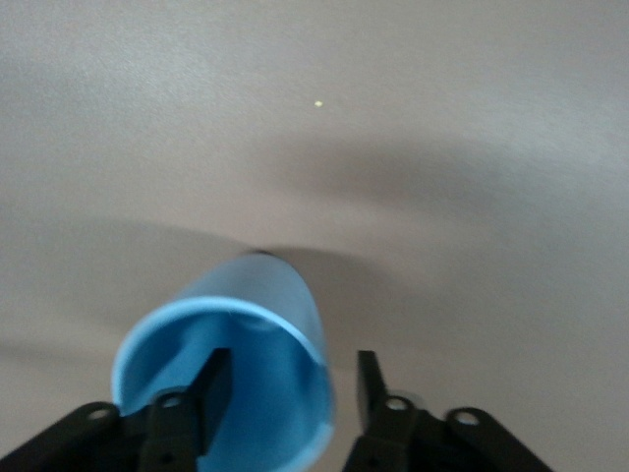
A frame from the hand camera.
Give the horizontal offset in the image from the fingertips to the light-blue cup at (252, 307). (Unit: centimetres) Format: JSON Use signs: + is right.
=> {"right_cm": -1.3}
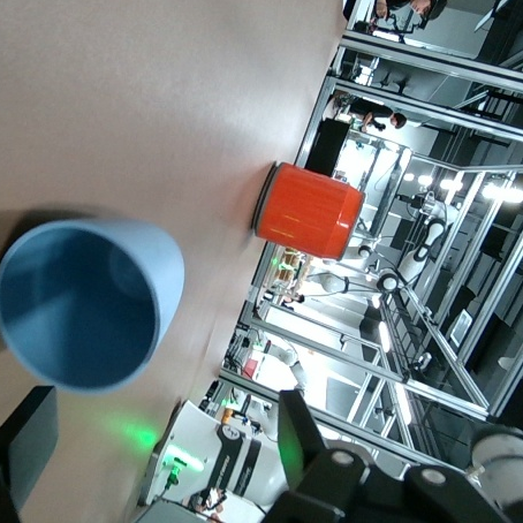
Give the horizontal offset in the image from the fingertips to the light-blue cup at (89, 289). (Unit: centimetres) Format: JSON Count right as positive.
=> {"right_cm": -5.3}
